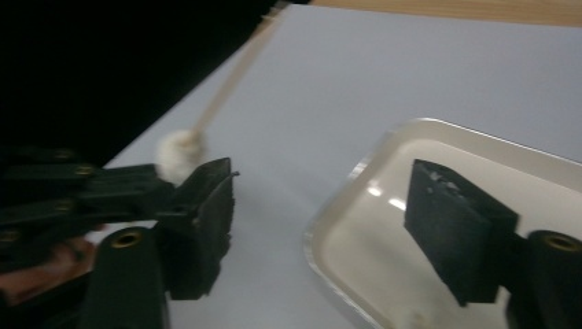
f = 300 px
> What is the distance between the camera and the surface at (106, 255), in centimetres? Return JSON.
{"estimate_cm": 6.0}
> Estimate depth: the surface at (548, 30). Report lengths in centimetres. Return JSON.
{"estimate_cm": 26.8}
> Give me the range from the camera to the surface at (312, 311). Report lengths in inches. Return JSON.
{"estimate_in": 8.0}
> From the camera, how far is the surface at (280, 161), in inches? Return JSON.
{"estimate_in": 11.8}
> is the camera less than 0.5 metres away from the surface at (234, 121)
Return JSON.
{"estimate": true}
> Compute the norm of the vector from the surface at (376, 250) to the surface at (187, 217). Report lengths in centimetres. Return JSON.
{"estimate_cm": 17.4}
